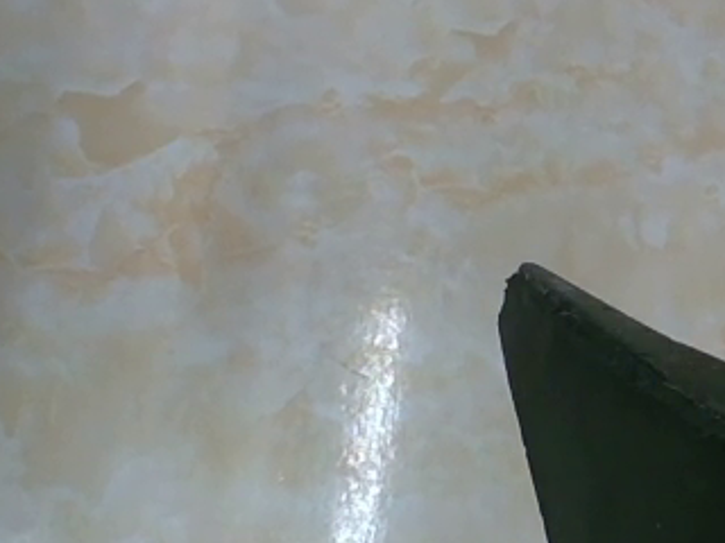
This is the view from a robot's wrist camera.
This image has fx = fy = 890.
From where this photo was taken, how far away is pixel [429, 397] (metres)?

0.338 m

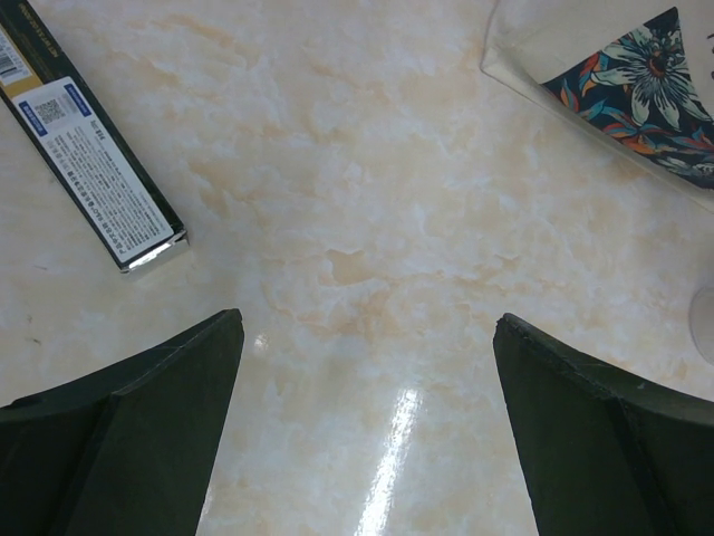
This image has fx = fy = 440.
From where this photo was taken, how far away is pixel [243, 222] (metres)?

0.329 m

